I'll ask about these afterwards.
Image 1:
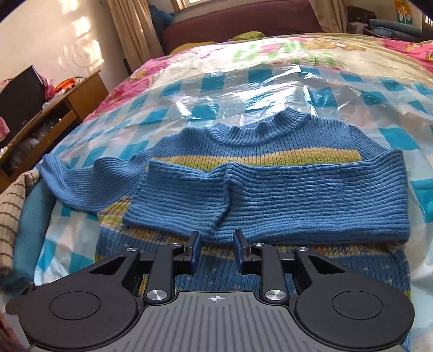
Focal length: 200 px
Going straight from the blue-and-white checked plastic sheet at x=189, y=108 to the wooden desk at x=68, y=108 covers 1225 millimeters.
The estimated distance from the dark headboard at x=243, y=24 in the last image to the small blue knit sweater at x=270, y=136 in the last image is 1959 millimeters.
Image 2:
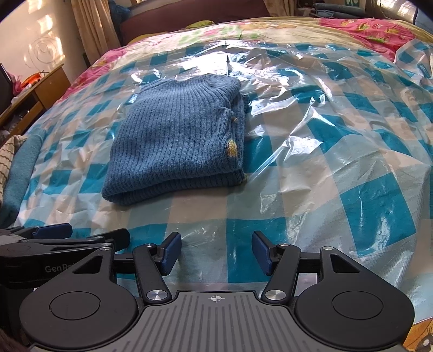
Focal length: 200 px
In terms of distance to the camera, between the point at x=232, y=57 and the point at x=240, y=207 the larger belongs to the point at x=232, y=57.
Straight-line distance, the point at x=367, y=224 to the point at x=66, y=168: 435 millimeters.
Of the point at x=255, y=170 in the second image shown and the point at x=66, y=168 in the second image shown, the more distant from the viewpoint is the point at x=66, y=168 in the second image shown.
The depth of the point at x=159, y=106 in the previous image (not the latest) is 437 millimeters.
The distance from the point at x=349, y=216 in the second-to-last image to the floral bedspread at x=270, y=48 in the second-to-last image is 733 millimeters.
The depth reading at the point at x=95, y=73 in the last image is 756 millimeters.
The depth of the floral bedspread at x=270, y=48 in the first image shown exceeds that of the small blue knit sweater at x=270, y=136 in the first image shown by 372 millimeters.
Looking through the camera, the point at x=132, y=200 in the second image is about 215 millimeters away.
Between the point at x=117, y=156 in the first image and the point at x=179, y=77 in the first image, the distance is 422 millimeters.
